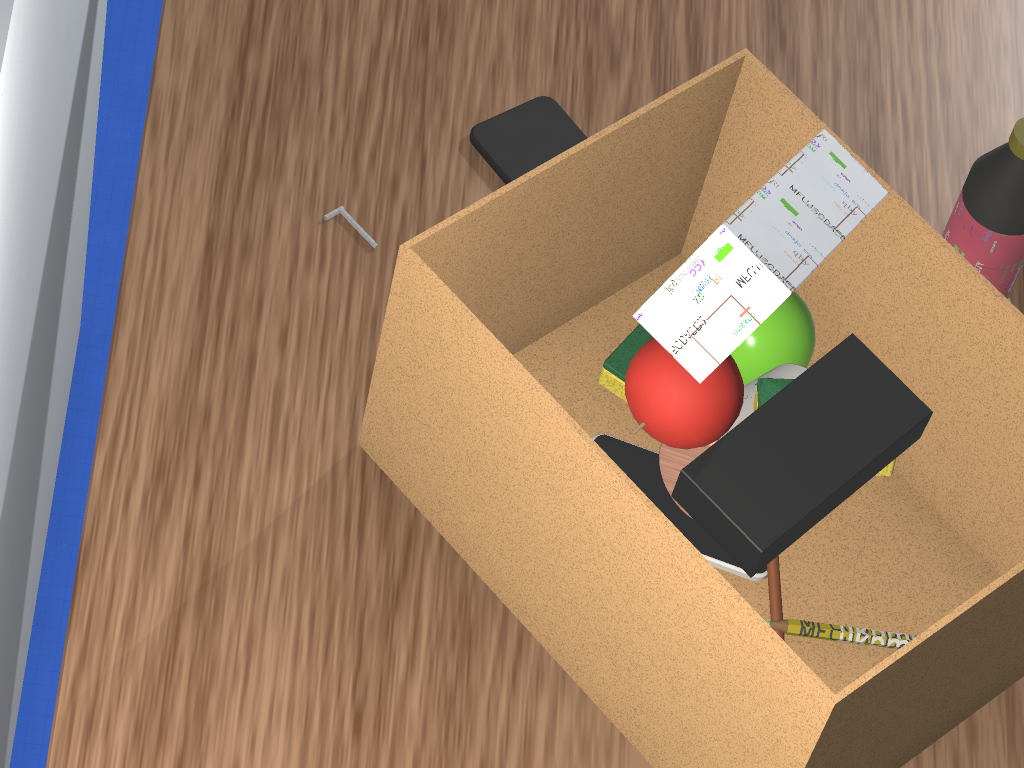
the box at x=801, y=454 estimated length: 0.5 ft.
